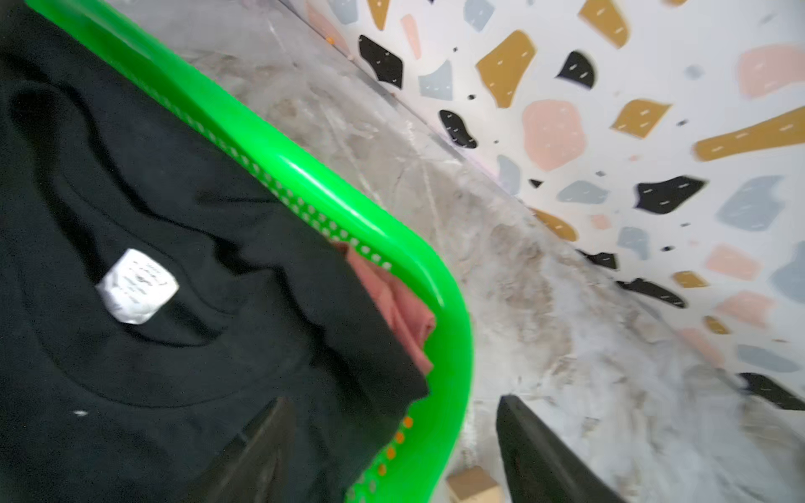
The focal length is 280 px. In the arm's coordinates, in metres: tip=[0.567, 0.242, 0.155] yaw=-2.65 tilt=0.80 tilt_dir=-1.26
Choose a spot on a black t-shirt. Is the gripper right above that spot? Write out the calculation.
Black t-shirt: at (173, 219)
Going straight down, the gripper lands at: (367, 377)
Offset right in the image: about -0.105 m
Offset up in the image: about 0.073 m
Image right, in the arm's axes = (cos(yaw), sin(yaw)) = (cos(-2.65), sin(-2.65)) = (-0.882, -0.472)
Image up, in the arm's axes = (-sin(yaw), cos(yaw)) = (0.472, -0.882)
Move = offset right * image right + offset up * image up = -0.105 * (-0.882, -0.472) + 0.073 * (0.472, -0.882) = (0.127, -0.015) m
New position = tip + move = (0.567, 0.242) + (0.127, -0.015) = (0.694, 0.227) m
Distance to move = sqrt(0.127^2 + (-0.015)^2) = 0.128 m
Lined up (within 0.02 m)? 0.128 >= 0.02, so no
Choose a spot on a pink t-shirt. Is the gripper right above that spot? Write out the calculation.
Pink t-shirt: at (405, 313)
Going straight down, the gripper lands at: (367, 377)
Offset right in the image: about 0.010 m
Offset up in the image: about 0.033 m
Image right, in the arm's axes = (cos(yaw), sin(yaw)) = (cos(-2.65), sin(-2.65)) = (-0.882, -0.472)
Image up, in the arm's axes = (-sin(yaw), cos(yaw)) = (0.472, -0.882)
Move = offset right * image right + offset up * image up = 0.010 * (-0.882, -0.472) + 0.033 * (0.472, -0.882) = (0.007, -0.034) m
New position = tip + move = (0.567, 0.242) + (0.007, -0.034) = (0.574, 0.208) m
Distance to move = sqrt(0.007^2 + (-0.034)^2) = 0.035 m
Lined up (within 0.02 m)? 0.035 >= 0.02, so no
